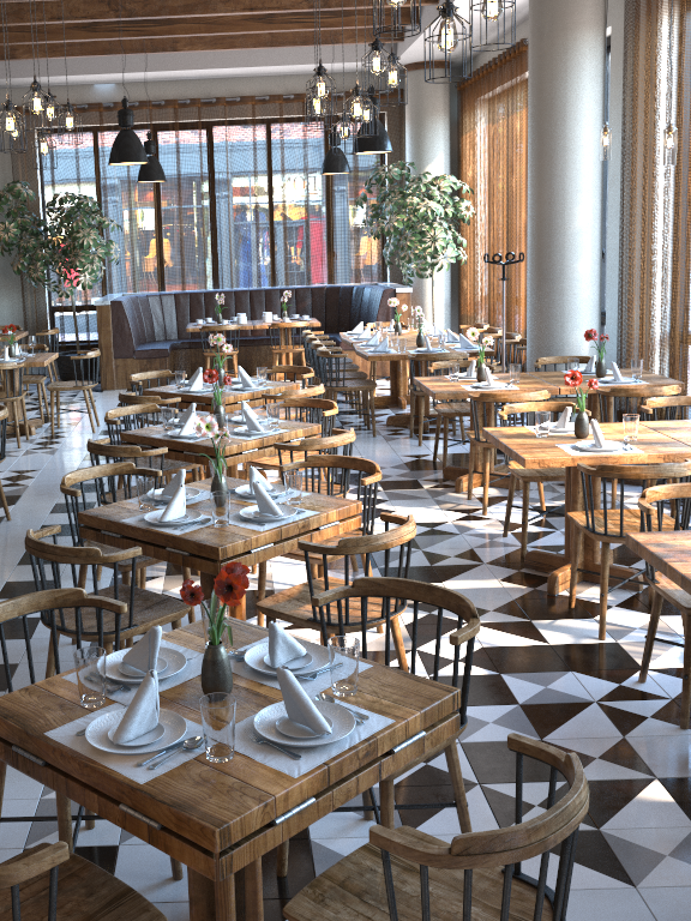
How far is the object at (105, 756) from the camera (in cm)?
242.3
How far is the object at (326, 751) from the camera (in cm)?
241.9
